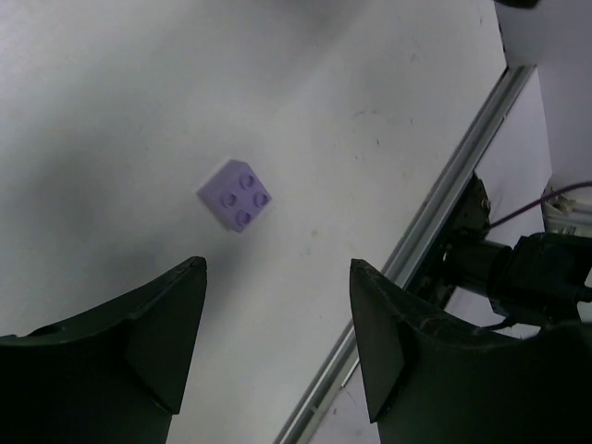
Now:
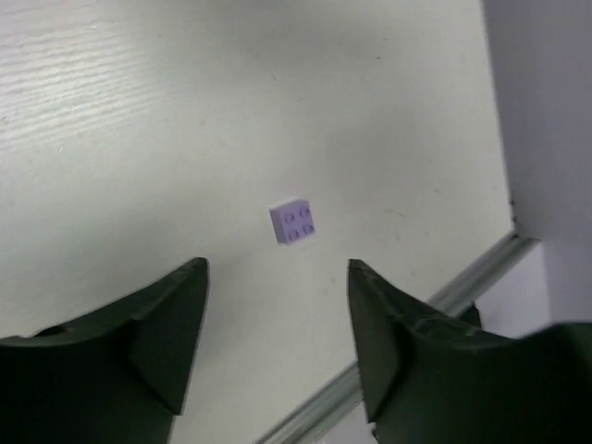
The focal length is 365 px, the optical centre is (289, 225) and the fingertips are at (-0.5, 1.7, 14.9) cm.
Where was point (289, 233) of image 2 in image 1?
[236, 217]
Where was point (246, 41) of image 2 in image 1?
out of view
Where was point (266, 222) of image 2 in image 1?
[197, 209]
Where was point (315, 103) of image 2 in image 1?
out of view
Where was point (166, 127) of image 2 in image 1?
out of view
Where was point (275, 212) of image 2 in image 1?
[205, 194]
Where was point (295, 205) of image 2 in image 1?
[230, 175]
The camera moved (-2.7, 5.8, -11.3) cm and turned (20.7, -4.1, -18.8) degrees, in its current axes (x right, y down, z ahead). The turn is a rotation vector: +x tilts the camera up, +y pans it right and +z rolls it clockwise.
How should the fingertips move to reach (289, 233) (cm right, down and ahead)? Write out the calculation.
In image 1: (236, 217)
Lens distortion: small
With the camera's turn undone = (236, 217) rotated by (-20.7, 4.1, 18.8) degrees = (244, 337)
Parallax in y = 337 - 233 = 104 px
Pixels from centre = 337 - 225 = 112 px
Depth = (focal length * move down - pixels from centre * move ahead) / parallax = (365 * 5.8 - 112 * (-11.3)) / 104 = (2117 - (-1265.6)) / 104 = 3382.6 / 104 = 32.5 cm
Right of the camera = (x - centre x) * depth / focal length = (289 - 289) * 32.5 / 365 = 0.0 cm
Down from the camera = (y - centre y) * depth / focal length = (233 - 225) * 32.5 / 365 = 0.7 cm
Offset = (right, down, depth) - fingertips = (0.0, 0.7, 32.5) - (-0.5, 1.7, 14.9) = (0.5, -1.0, 17.6) cm
Between the fingers? no
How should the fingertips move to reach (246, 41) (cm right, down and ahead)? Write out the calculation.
In image 1: out of view, so can't triangulate
Depth ≈ 29.9 cm
Right of the camera ≈ -3.5 cm
Down from the camera ≈ -15.3 cm
Offset = (right, down, depth) - fingertips = (-3.5, -15.3, 29.9) - (-0.5, 1.7, 14.9) = (-3.0, -17.0, 15.0) cm
Between the fingers? no
